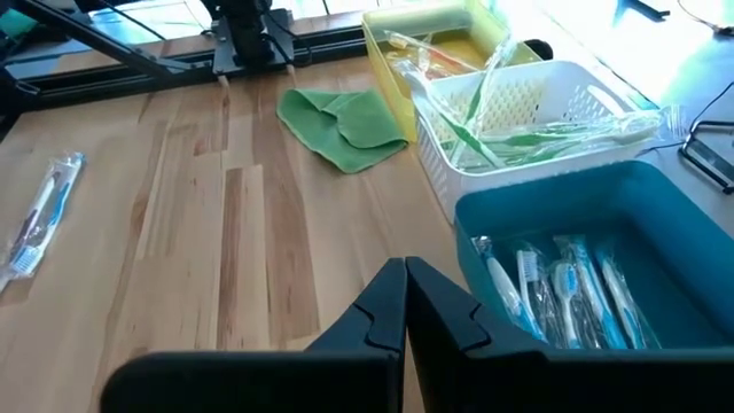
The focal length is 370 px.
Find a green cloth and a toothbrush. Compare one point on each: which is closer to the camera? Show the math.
Green cloth: pixel (342, 124), depth ~ 47.8 cm
Toothbrush: pixel (564, 277), depth ~ 31.6 cm
Depths: 31.6 < 47.8
Answer: toothbrush
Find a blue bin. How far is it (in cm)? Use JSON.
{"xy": [617, 200], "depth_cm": 34.9}
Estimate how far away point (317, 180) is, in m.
0.430
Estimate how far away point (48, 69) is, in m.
0.616
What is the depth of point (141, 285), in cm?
35.1
